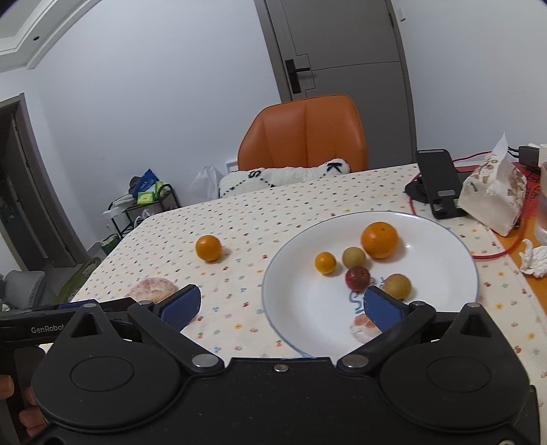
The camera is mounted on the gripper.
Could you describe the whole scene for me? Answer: A speckled table holds a large white dish with several round, fruit-like items in it, and another orange one sits on the table nearby. Black gripper fingers reach in from the bottom of the view. Behind the table are a brown chair, a grey door and pale walls.
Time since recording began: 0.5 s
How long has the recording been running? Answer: 0.5 s
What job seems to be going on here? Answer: Apparently gathering round fruit-like items into a dish
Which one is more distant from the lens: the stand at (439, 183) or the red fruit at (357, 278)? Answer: The stand
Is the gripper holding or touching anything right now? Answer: Nothing that I can see
